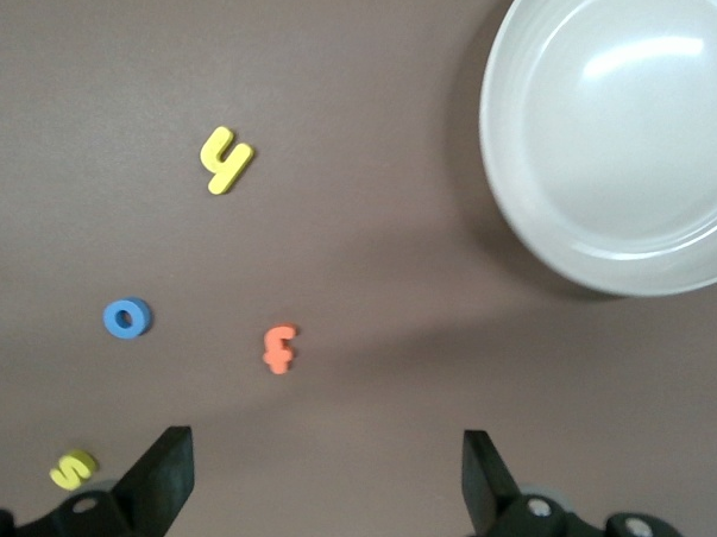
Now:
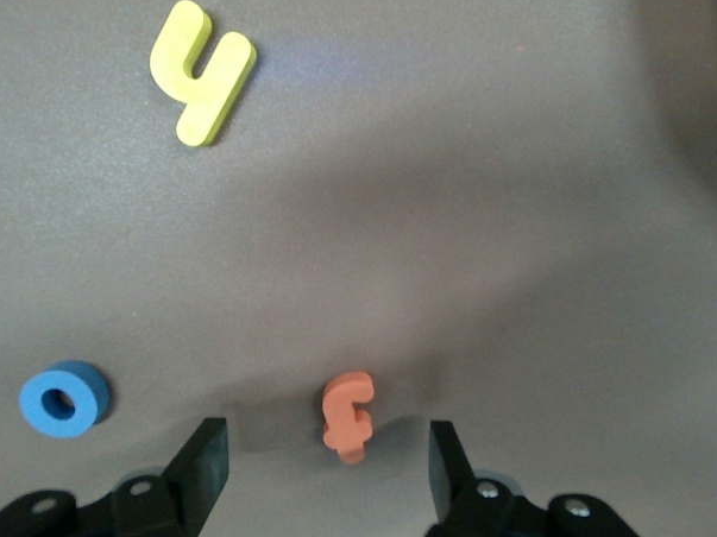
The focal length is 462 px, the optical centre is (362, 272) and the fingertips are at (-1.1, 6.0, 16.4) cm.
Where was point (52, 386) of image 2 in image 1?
[122, 309]
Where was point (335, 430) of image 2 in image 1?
[270, 353]
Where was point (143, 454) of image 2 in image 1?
[164, 355]
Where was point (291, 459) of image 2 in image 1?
[245, 366]
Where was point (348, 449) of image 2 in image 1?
[277, 365]
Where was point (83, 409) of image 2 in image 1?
[136, 324]
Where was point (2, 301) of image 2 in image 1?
[103, 260]
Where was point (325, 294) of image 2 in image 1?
[274, 277]
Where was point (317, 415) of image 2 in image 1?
[262, 344]
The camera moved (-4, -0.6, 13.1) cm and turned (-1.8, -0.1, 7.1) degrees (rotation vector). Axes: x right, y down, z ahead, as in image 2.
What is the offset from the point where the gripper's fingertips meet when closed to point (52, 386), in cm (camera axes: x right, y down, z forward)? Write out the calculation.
Same point in image 1: (122, 309)
Lens distortion: small
With the camera's turn undone = (122, 309) rotated by (1.8, 0.1, -7.1) degrees = (129, 324)
Parallax in x = 129 - 52 = 77 px
Pixels from centre = 129 - 362 = -233 px
Depth = (focal length × move right - pixels from centre × move ahead) / parallax = (462 × (-4) - (-233) × 13.1) / 77 = (-1848 - (-3052.3)) / 77 = 1204.3 / 77 = 15.6 cm
Right of the camera = (x - centre x) × depth / focal length = (52 - 362) × 15.6 / 462 = -10.5 cm
Down from the camera = (y - centre y) × depth / focal length = (386 - 272) × 15.6 / 462 = 3.8 cm
Offset = (right, down, depth) - fingertips = (-10.5, 3.8, 15.6) - (-1.1, 6.0, 16.4) = (-9.4, -2.2, -0.8) cm
Is that point where the fingertips would close? no
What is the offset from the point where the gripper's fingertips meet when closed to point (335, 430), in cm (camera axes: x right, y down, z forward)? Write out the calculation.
Same point in image 1: (270, 353)
Lens distortion: small
With the camera's turn undone = (270, 353) rotated by (1.8, 0.1, -7.1) degrees = (281, 349)
Parallax in y = 349 - 430 = -81 px
Pixels from centre = 349 - 272 = 77 px
Depth = (focal length × move down - pixels from centre × move ahead) / parallax = (462 × (-0.6) - 77 × 13.1) / (-81) = (-277.2 - 1008.7) / (-81) = -1285.9 / (-81) = 15.9 cm
Right of the camera = (x - centre x) × depth / focal length = (335 - 362) × 15.9 / 462 = -0.9 cm
Down from the camera = (y - centre y) × depth / focal length = (430 - 272) × 15.9 / 462 = 5.4 cm
Offset = (right, down, depth) - fingertips = (-0.9, 5.4, 15.9) - (-1.1, 6.0, 16.4) = (0.2, -0.6, -0.5) cm
Is that point where the fingertips would close? yes
